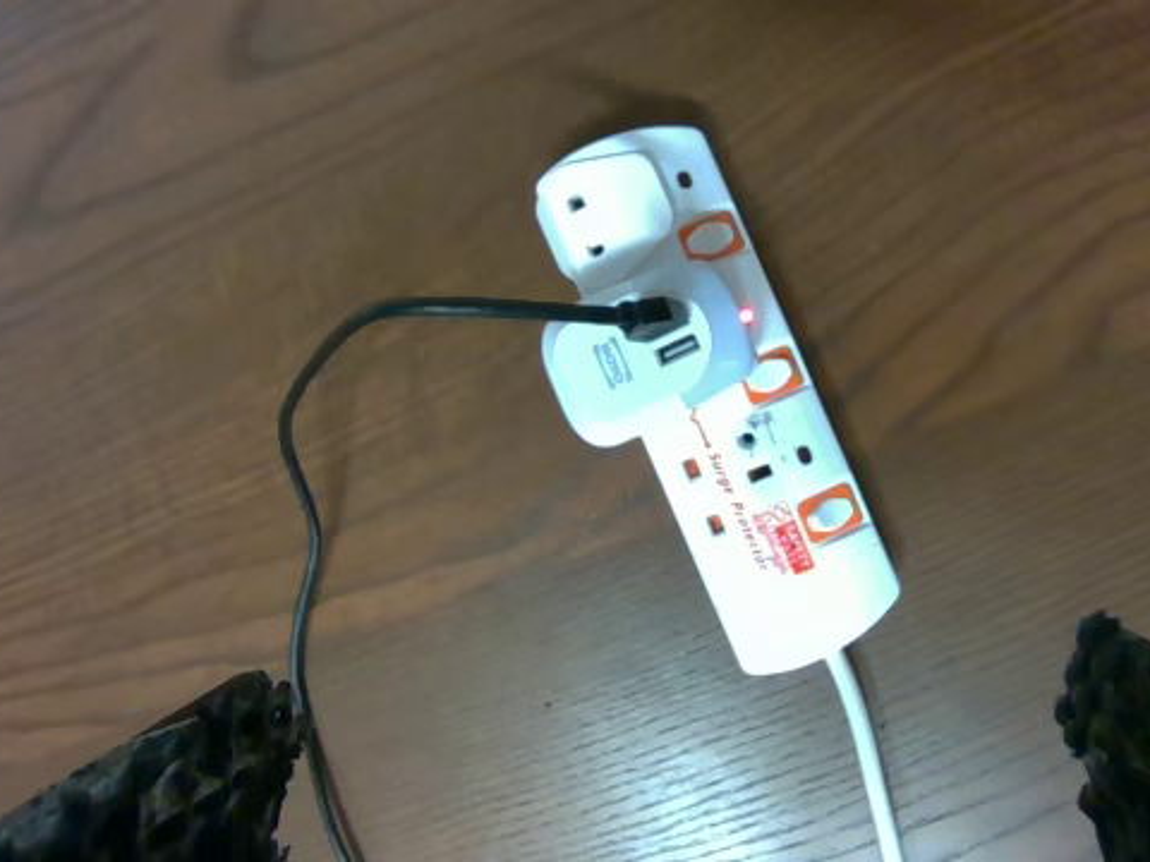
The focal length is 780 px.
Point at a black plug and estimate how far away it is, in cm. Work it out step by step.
Pixel: (650, 319)
Edge pixels: (618, 324), (687, 314)
Apparent size = √((687 − 618)² + (324 − 314)²) = 70 px
True size ≈ 2.2 cm
Depth = focal length × true size / apparent size = 780 × 2.2 / 70 = 24.5 cm
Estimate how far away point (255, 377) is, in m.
0.35
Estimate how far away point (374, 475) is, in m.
0.34
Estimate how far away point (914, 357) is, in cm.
29.5
